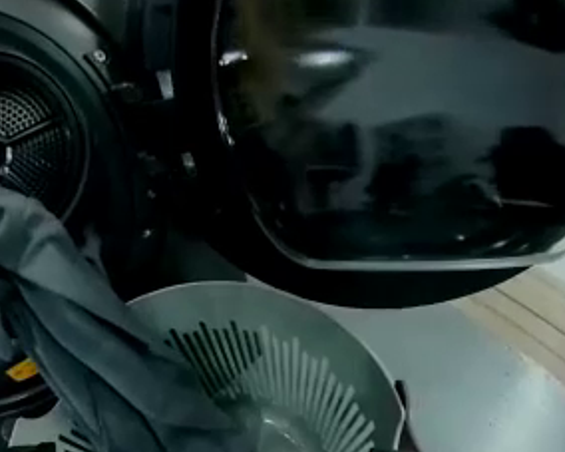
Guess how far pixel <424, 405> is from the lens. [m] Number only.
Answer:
0.457
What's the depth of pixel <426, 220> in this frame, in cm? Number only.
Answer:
26.3
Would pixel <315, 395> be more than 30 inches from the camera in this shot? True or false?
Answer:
False.
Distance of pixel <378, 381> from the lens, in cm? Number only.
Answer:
22.0
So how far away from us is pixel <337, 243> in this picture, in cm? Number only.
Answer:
24.8
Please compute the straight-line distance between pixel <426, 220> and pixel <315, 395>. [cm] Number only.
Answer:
23.7
